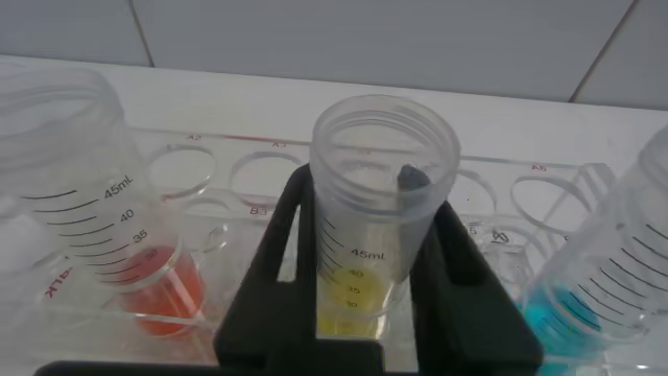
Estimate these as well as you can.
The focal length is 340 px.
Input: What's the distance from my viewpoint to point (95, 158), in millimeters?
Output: Point (95, 158) appears at a camera distance of 75 millimeters.
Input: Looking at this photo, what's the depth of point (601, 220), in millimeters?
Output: Point (601, 220) has a depth from the camera of 87 millimeters.
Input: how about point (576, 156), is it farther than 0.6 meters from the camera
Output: no
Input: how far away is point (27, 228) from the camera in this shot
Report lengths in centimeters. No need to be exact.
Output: The z-distance from the camera to point (27, 228) is 20 centimeters.
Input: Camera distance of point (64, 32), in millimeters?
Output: Point (64, 32) sits 310 millimeters from the camera.
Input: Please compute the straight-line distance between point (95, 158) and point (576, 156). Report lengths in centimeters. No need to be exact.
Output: The actual distance between point (95, 158) and point (576, 156) is close to 31 centimeters.
